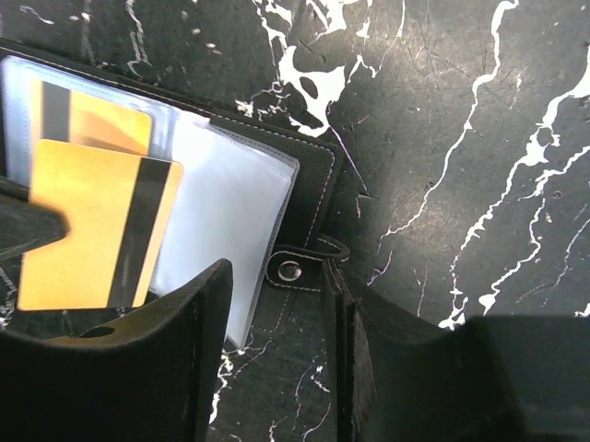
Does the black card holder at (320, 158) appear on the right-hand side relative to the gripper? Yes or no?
Yes

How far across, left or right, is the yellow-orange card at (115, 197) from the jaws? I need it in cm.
left 7

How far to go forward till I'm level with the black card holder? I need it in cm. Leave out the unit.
4

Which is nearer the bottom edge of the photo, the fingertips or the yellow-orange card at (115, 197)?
The fingertips

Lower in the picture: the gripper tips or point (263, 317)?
Point (263, 317)

